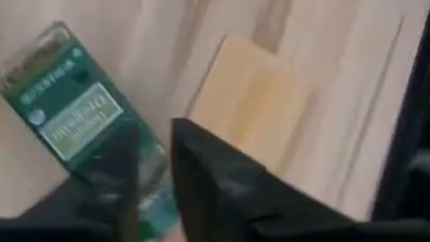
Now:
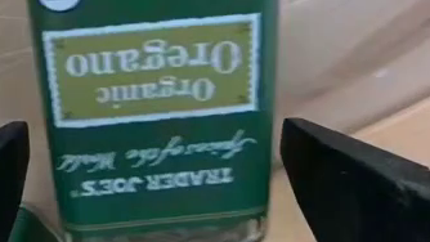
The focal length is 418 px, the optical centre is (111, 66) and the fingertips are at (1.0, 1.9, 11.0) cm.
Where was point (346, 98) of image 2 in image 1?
[181, 87]
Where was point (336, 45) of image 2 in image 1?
[160, 68]
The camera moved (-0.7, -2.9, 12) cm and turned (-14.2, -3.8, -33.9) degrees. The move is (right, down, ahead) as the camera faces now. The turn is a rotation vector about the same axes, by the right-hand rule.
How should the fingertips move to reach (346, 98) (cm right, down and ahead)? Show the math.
Match in image 1: (181, 87)
Lens distortion: small
Without the rotation = (181, 87) rotated by (14.2, 3.8, 33.9) degrees = (215, 33)
Disparity in x = 215 − 346 = -131 px
Pixels from centre = 215 − 111 = 104 px
Depth = (focal length × move right − pixels from centre × move ahead) ÷ disparity = (418 × (-0.7) − 104 × 12) ÷ (-131) = (-292.6 − 1248) ÷ (-131) = -1540.6 ÷ (-131) = 11.8 cm
Right of the camera = (x − centre x) × depth ÷ focal length = (346 − 111) × 11.8 ÷ 418 = 6.6 cm
Down from the camera = (y − centre y) × depth ÷ focal length = (98 − 66) × 11.8 ÷ 418 = 0.9 cm
Offset = (right, down, depth) − fingertips = (6.6, 0.9, 11.8) − (1.0, 1.9, 11.0) = (5.6, -1.0, 0.8) cm
If I closed now, would that point be between the fingertips? no
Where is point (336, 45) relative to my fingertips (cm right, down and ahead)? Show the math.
Match in image 1: (160, 68)
Lens distortion: small
Without the rotation = (160, 68) rotated by (14.2, 3.8, 33.9) degrees = (209, 5)
Disparity in x = 209 − 336 = -127 px
Pixels from centre = 209 − 111 = 98 px
Depth = (focal length × move right − pixels from centre × move ahead) ÷ disparity = (418 × (-0.7) − 98 × 12) ÷ (-127) = (-292.6 − 1176) ÷ (-127) = -1468.6 ÷ (-127) = 11.6 cm
Right of the camera = (x − centre x) × depth ÷ focal length = (336 − 111) × 11.6 ÷ 418 = 6.2 cm
Down from the camera = (y − centre y) × depth ÷ focal length = (45 − 66) × 11.6 ÷ 418 = -0.6 cm
Offset = (right, down, depth) − fingertips = (6.2, -0.6, 11.6) − (1.0, 1.9, 11.0) = (5.2, -2.5, 0.6) cm
If I closed now, would that point be between the fingertips? no
